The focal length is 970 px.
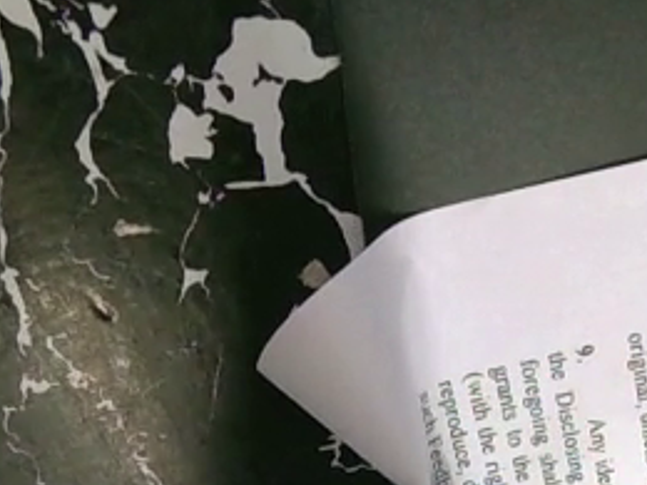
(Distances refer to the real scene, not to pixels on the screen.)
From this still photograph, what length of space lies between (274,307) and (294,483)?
28mm

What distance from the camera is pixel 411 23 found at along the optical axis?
0.135m

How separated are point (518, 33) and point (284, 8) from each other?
0.031 metres

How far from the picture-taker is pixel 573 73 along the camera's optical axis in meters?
0.134

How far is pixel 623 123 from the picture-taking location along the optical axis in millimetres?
134

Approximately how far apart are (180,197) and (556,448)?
0.217 feet

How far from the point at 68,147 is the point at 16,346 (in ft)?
0.096

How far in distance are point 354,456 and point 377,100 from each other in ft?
0.174

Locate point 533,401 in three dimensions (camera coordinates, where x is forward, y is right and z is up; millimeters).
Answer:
(141, 31, -24)

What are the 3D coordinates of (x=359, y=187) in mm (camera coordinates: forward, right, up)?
(138, 5, 7)

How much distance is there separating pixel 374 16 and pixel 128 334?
5.6 cm

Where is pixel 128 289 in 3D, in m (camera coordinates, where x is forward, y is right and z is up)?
(0.142, -0.027, -0.007)

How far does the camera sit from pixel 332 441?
147 mm

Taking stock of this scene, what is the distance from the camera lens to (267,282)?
0.467 feet

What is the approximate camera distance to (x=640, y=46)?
0.437 ft

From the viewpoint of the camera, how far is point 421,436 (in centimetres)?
14.3

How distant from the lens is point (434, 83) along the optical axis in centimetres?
13.5

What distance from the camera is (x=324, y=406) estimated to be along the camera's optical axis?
0.144 meters
